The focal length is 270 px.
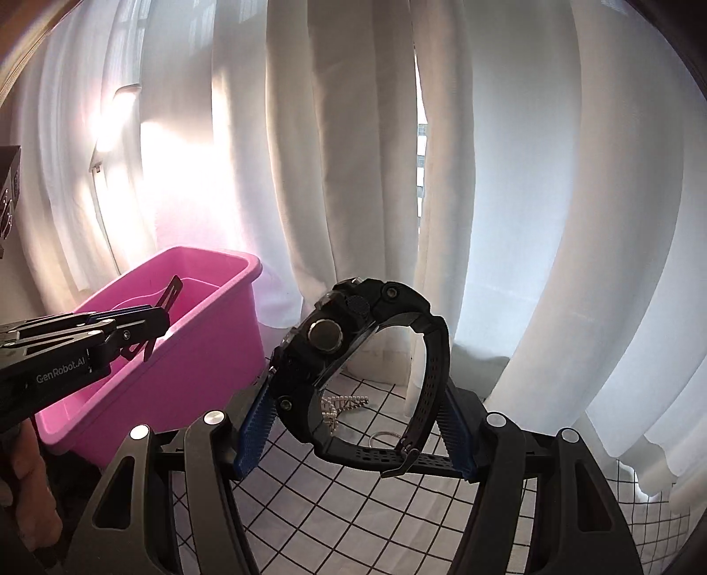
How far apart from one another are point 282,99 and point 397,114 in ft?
0.381

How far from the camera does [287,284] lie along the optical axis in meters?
0.373

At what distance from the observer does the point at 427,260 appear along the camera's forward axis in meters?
0.244

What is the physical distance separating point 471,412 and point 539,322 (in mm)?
171

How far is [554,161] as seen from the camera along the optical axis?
17.4 cm

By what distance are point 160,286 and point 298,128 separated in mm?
367

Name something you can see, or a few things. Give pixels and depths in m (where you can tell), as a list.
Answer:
- checked cloth [354, 509]: 0.245 m
- chunky black watch [354, 354]

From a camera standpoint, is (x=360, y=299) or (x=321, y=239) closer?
(x=360, y=299)

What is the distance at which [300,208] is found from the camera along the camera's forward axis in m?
0.282

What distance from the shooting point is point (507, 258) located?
24.9 centimetres

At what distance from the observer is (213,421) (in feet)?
0.228

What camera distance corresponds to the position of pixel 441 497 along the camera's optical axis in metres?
0.248

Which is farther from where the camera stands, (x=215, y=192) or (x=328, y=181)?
(x=215, y=192)

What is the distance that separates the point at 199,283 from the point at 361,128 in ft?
1.212

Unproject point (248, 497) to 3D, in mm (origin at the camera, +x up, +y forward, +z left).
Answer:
(-238, 248, 128)

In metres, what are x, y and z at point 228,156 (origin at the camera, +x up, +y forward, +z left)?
(0.174, 0.270, 0.152)

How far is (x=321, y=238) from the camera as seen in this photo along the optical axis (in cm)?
30.4

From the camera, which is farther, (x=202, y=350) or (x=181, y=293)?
(x=181, y=293)
